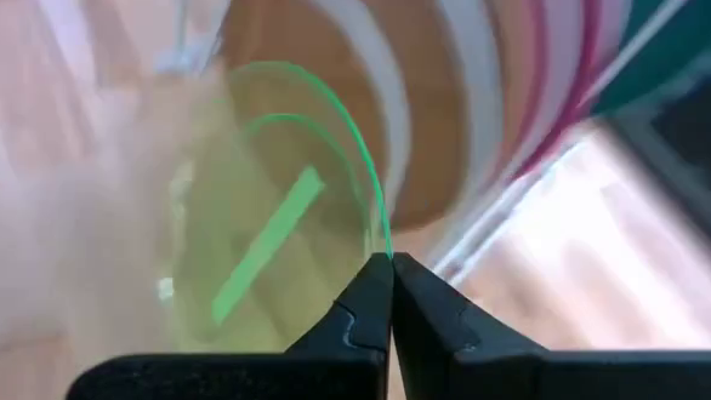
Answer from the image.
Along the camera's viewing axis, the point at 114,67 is 0.280 metres out.
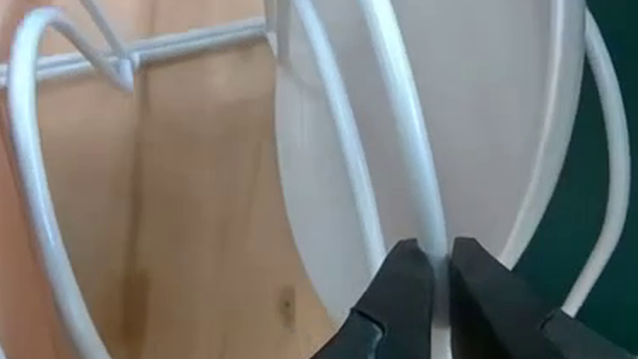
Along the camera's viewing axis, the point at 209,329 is 0.245 metres out.
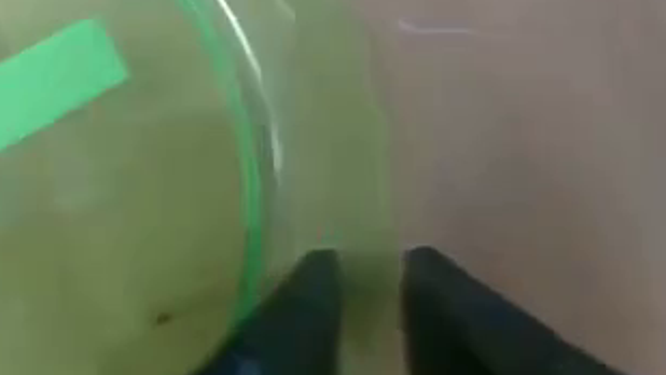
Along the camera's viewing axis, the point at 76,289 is 0.117 metres out.
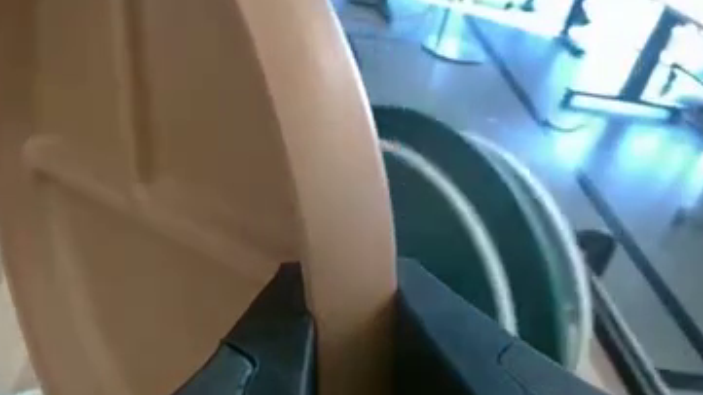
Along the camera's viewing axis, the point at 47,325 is 0.222 metres out.
